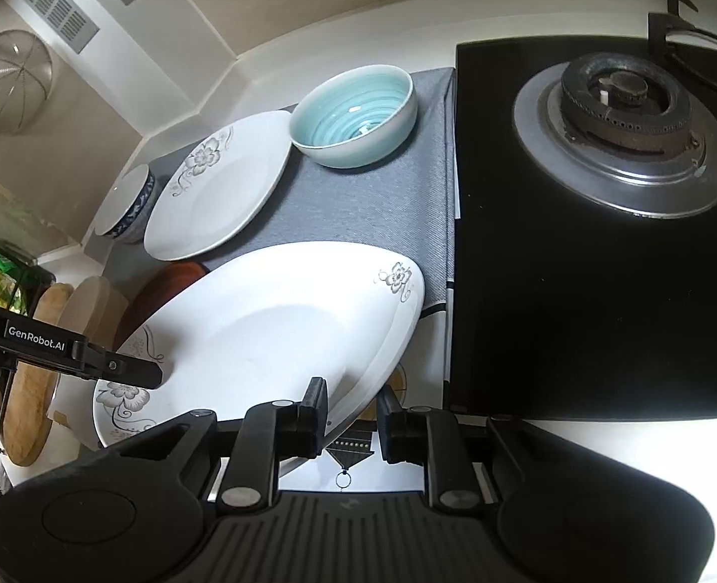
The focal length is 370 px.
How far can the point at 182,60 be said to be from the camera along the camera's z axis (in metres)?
0.433

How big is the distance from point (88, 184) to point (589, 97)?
0.639 m

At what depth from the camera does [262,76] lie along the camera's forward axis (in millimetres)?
543

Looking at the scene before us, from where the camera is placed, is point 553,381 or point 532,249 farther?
point 532,249

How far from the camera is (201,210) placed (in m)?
0.396

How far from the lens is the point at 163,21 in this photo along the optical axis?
385 millimetres

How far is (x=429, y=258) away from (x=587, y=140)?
0.158m

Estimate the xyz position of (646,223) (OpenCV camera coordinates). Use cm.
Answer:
(19.4, -4.7, 19.3)

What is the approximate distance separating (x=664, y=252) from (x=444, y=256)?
154 mm

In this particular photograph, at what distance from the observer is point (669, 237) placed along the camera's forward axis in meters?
0.181

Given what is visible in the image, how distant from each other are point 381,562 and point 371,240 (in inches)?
9.87

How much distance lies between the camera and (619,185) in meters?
0.209

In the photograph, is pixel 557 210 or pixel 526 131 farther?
pixel 526 131

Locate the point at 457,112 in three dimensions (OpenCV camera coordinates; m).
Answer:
(0.092, -0.166, 0.309)

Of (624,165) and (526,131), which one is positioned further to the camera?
(526,131)

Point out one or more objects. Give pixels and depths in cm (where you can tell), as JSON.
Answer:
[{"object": "burner", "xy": [623, 135], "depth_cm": 19.8}, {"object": "wooden board", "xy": [32, 376]}, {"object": "black gas hob", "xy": [613, 226], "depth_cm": 20.3}]

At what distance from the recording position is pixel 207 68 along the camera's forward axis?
47.9cm

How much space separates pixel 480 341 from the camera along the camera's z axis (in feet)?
0.692
